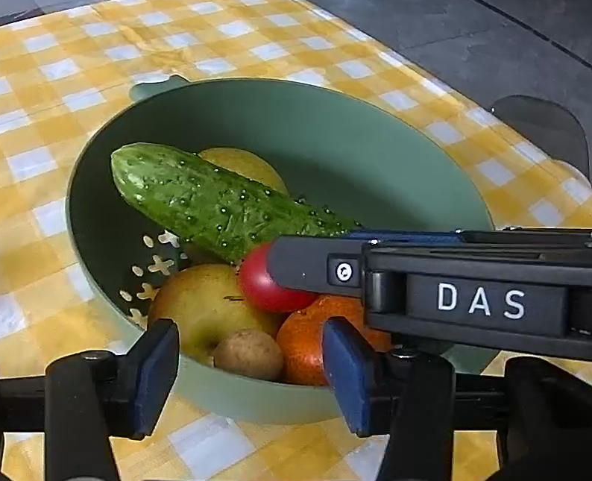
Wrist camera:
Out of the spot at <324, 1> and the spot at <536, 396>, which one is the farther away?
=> the spot at <324, 1>
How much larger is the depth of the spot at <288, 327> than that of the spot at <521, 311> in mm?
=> 99 millimeters
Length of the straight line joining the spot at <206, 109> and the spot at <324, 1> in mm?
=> 1547 millimeters
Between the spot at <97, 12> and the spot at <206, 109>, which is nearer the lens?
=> the spot at <206, 109>
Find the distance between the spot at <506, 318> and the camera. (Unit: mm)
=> 113 millimeters
